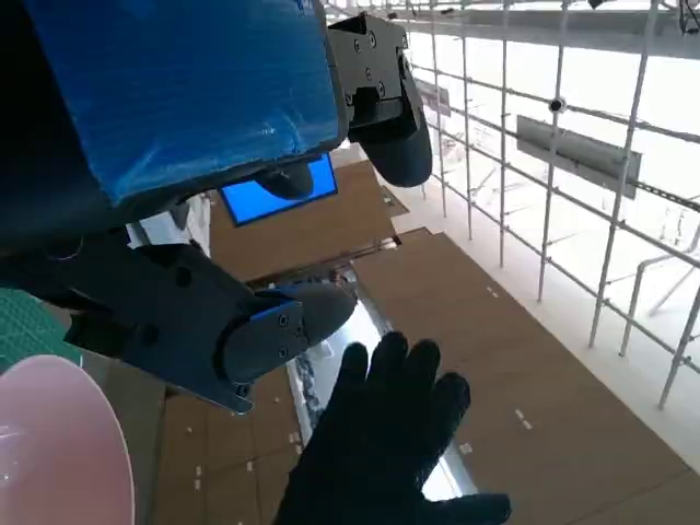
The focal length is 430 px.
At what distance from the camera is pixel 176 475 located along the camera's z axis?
229.8 cm

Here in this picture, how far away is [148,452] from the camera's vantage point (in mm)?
2365

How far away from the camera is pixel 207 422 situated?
101.24 inches

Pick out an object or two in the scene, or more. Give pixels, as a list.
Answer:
- glove [383, 443]

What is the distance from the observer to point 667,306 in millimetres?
2954

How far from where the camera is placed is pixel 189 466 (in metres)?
2.332

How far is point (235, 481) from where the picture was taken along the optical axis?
7.268 ft
